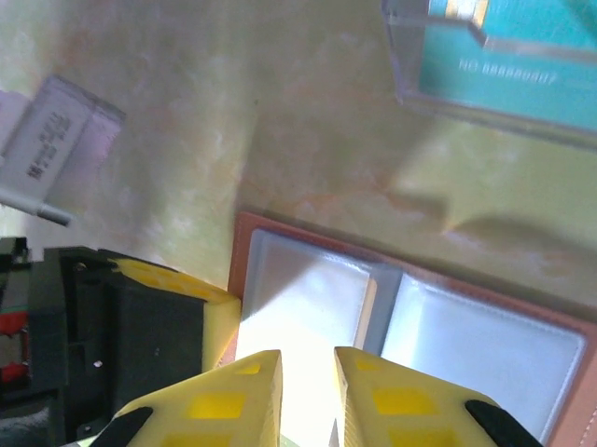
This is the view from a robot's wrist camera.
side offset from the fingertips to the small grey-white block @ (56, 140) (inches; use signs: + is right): -3.0
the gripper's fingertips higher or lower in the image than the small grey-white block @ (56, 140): lower
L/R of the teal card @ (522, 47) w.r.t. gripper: right
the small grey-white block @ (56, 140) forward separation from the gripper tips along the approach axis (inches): 1.7
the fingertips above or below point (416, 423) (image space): above
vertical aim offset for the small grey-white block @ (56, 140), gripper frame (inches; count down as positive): -1.9
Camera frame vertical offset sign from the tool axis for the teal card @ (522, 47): up
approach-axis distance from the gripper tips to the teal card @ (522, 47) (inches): 1.7
